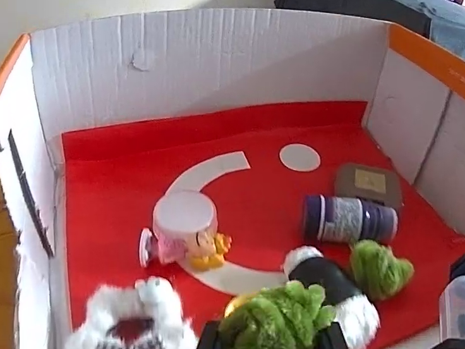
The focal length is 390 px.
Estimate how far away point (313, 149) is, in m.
0.319
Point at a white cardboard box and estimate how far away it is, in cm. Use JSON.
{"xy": [434, 111], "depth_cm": 26.7}
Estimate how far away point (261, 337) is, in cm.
10.5
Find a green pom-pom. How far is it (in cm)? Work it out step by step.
Location: (381, 274)
Edges: (351, 254), (403, 289)
Span in the image = sqrt((403 - 351)^2 + (289 - 254)^2) = 63 px
Actual span ≈ 3.5 cm
Depth = focal length * actual span / span in the image = 390 * 3.5 / 63 = 21.7 cm
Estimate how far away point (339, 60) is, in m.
0.299
